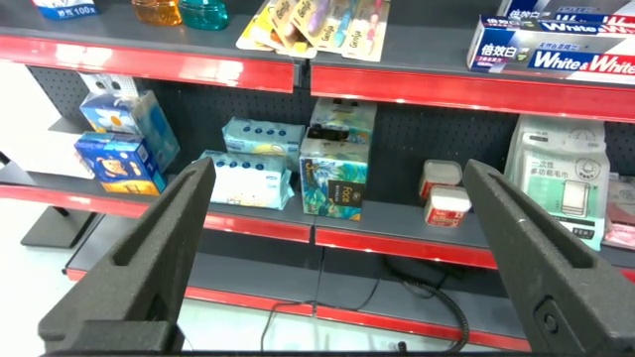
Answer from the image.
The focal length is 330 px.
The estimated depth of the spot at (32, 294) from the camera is 43 in.
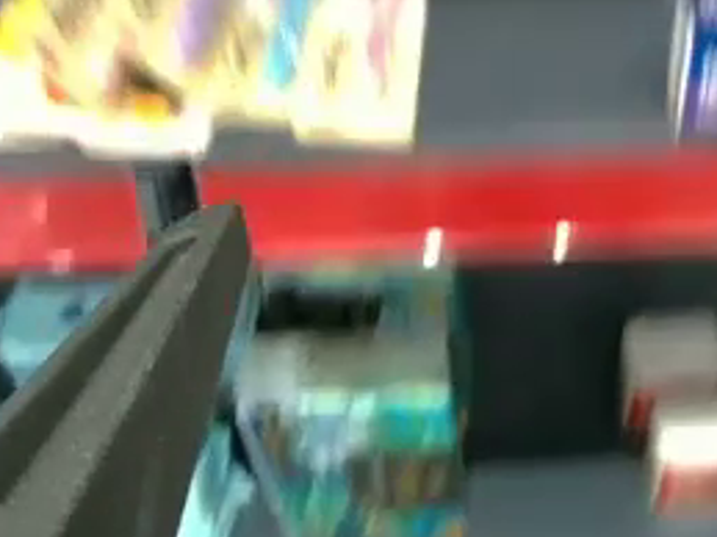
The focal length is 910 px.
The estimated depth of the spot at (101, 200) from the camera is 16 in.
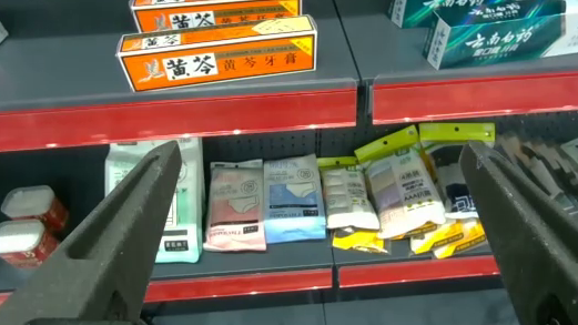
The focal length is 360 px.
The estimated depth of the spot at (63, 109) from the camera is 14 in.
